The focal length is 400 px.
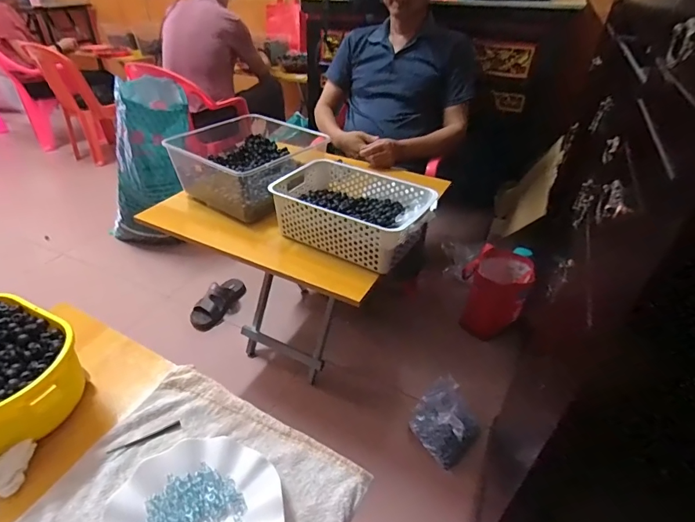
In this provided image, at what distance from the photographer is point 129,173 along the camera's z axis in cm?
150.0

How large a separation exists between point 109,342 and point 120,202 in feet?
3.900

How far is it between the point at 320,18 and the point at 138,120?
31.51 inches

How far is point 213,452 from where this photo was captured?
46.3 cm

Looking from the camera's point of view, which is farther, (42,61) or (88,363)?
(42,61)

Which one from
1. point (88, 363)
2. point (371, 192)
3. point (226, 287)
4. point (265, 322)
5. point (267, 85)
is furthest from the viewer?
point (267, 85)

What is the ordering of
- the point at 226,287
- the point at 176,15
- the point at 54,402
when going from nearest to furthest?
the point at 54,402 → the point at 226,287 → the point at 176,15

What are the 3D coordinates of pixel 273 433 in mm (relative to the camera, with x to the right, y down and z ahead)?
(-96, 221, 503)

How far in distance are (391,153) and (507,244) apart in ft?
2.078

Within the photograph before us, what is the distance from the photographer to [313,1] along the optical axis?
1.570m

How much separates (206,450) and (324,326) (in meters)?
0.751

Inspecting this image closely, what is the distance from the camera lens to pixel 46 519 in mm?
401

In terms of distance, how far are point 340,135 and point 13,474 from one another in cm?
116.7

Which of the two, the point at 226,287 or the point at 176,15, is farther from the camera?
the point at 176,15

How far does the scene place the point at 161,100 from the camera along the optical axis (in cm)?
159.5

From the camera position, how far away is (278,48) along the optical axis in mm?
2570

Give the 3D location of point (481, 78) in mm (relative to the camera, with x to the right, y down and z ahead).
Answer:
(480, -656, 1509)

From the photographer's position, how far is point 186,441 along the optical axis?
1.522ft

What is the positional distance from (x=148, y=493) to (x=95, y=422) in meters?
0.157

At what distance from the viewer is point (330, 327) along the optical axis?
1.214 metres

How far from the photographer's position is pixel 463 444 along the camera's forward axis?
3.356 feet

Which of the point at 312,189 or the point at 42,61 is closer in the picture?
the point at 312,189

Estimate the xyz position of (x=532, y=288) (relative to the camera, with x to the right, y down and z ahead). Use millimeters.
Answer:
(573, 86, 1297)
